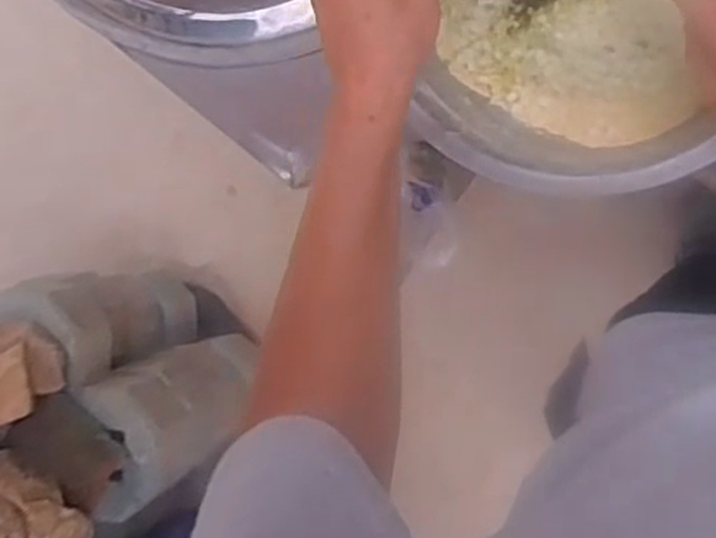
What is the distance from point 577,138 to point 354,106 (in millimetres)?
291

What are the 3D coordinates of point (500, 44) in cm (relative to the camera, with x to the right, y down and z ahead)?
(11.9, -19.2, 65.1)

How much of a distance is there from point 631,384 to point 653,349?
0.221ft

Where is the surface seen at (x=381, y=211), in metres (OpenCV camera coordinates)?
(0.015, -0.034, 0.453)

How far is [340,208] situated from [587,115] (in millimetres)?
296

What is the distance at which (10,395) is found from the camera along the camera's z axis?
1.415m

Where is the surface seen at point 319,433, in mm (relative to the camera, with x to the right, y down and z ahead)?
(-13, 71, 394)

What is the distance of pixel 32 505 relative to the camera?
1.326 metres

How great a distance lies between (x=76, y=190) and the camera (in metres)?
1.953

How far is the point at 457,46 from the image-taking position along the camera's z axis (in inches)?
26.84

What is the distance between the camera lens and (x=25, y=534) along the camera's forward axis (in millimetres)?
1324

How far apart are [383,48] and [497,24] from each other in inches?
10.12

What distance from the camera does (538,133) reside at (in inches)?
26.16

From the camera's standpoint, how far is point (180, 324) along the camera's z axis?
67.78 inches

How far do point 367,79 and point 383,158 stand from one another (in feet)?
0.147

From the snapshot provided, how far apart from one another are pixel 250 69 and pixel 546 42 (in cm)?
35.6

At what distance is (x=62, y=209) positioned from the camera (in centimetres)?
197.1

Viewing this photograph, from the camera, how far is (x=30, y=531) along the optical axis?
1326 mm
